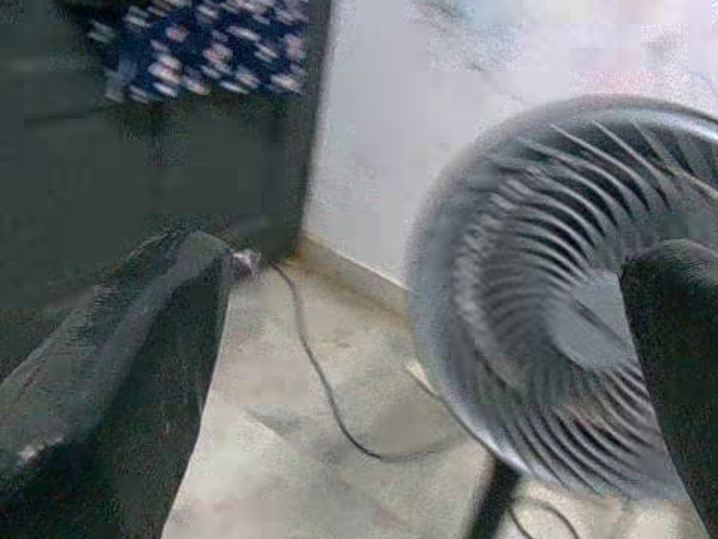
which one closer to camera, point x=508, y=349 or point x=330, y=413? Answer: point x=508, y=349
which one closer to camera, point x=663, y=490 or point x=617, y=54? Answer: point x=663, y=490
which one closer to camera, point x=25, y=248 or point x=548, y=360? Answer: point x=548, y=360
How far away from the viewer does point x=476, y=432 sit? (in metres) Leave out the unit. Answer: 0.417
